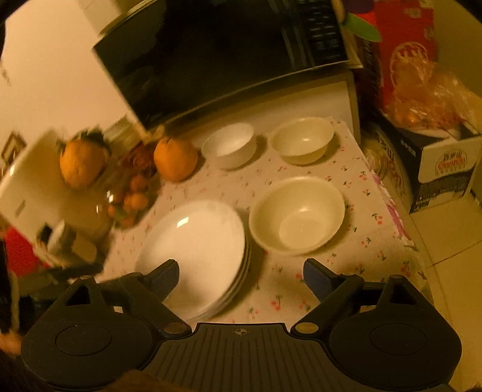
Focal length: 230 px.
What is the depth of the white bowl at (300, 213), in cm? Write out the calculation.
True span ~ 11.4 cm
Edges: (248, 220), (344, 211)
Apparent span = sqrt((344 - 248)**2 + (220 - 211)**2) = 96 px
Distance from the camera = focal length * true span / apparent span = 230 * 11.4 / 96 = 27.3 cm
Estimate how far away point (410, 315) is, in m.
0.051
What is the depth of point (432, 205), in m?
0.488
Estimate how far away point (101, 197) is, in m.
0.406
